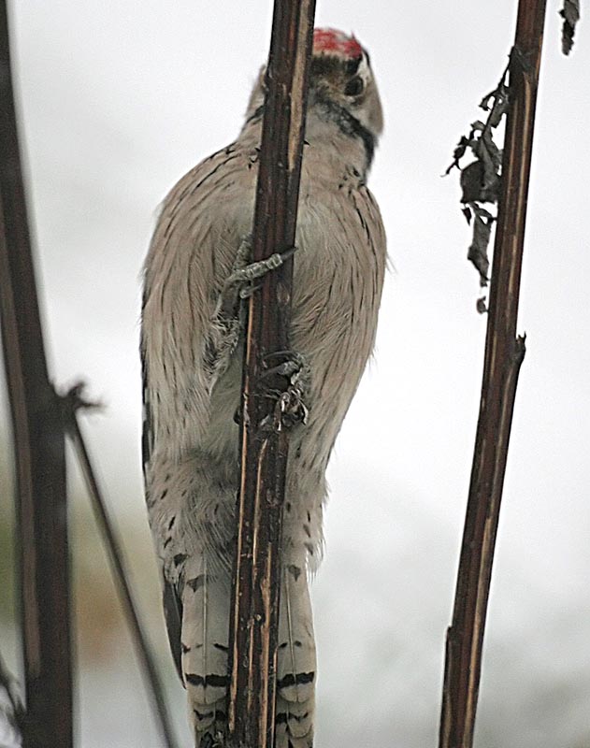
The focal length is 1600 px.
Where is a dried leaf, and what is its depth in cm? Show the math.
Location: (481, 241)
Edges: (481, 206), (481, 285)
Size in pixels = 285 − 206 = 79 px
True size ≈ 1.6 cm
Distance from the camera = focal length × true size / size in pixels = 1600 × 1.6 / 79 = 32.4 cm
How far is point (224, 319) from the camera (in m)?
0.397
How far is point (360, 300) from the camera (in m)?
0.428
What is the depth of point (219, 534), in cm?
43.6
